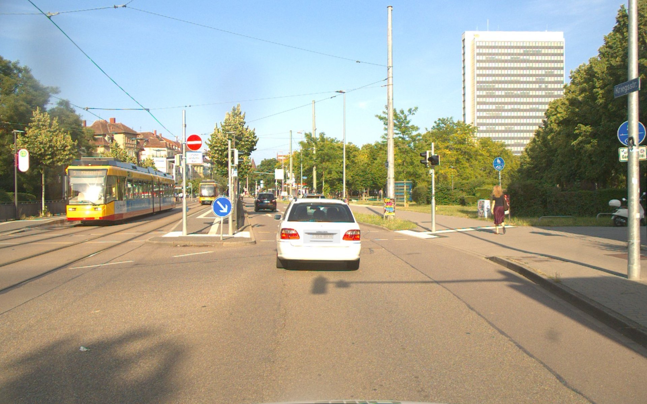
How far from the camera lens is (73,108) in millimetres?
54783

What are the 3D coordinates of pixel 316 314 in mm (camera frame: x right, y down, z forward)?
(-153, 1425, 7022)

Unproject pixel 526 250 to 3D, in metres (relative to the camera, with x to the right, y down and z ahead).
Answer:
(4.55, 1.14, 12.54)

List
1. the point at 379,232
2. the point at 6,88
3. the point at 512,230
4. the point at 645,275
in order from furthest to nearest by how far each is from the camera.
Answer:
the point at 6,88 > the point at 379,232 > the point at 512,230 > the point at 645,275

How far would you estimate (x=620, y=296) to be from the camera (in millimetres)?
7358

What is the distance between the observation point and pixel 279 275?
33.7 ft

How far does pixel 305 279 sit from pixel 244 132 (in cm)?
2487

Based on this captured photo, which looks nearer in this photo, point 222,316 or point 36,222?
point 222,316

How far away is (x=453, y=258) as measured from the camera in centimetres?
1315

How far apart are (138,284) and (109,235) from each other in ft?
41.5

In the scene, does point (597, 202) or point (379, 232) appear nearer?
point (379, 232)

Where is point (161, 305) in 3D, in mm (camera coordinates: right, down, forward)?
(-2304, 1406, 7517)

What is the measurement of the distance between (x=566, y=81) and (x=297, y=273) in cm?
5254

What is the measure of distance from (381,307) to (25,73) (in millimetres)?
53031

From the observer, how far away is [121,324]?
20.9ft

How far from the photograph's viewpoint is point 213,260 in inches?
500

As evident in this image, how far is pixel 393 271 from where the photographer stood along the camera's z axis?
10950 millimetres

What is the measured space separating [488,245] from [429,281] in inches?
255

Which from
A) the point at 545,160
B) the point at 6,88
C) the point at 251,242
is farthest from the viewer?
the point at 545,160

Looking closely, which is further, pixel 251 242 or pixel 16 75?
pixel 16 75

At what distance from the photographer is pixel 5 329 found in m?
6.12

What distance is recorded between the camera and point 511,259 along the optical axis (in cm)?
1188

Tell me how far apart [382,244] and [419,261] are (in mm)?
4220
